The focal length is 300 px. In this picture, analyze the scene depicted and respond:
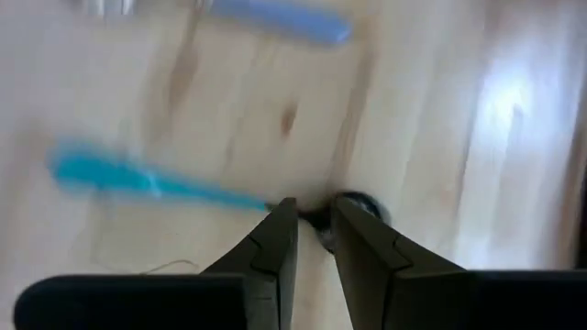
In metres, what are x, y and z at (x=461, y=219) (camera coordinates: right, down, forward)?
(0.129, 0.042, 0.224)

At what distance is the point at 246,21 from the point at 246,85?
0.127 ft

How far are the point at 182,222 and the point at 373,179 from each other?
12.3 centimetres

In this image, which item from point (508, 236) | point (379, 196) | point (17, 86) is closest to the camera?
point (17, 86)

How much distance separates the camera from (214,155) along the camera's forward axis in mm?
170

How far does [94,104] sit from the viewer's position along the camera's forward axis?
153 mm

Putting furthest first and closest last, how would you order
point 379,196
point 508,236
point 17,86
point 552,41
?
1. point 552,41
2. point 508,236
3. point 379,196
4. point 17,86

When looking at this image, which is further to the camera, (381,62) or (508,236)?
(508,236)

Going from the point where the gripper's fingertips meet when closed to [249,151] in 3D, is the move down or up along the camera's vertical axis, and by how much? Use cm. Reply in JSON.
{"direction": "up", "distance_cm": 2.6}

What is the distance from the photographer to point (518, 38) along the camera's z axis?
9.75 inches

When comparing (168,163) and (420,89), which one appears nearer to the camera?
(168,163)

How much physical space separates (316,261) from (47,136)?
0.528ft

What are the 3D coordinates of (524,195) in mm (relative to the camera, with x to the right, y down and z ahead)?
(193, 26, 245)

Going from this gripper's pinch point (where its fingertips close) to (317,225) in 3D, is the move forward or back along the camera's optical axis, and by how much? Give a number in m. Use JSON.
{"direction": "forward", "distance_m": 0.079}

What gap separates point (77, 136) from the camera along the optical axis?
0.15 metres

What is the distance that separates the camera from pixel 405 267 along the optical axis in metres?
0.06

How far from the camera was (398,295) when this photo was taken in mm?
61

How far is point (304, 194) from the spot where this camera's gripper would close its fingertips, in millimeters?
77

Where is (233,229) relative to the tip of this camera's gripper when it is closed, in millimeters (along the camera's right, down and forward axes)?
(-44, 19, 63)

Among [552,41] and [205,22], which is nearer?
[205,22]

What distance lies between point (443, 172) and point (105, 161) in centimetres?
21.8

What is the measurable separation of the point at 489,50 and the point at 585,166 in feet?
0.48

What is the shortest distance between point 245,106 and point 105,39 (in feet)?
0.26

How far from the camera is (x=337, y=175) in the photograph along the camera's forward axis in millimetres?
193

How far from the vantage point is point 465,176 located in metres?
0.23

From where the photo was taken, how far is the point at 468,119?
22.8 centimetres

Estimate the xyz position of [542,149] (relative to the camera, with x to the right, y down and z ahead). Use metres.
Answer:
(0.215, -0.012, 0.253)
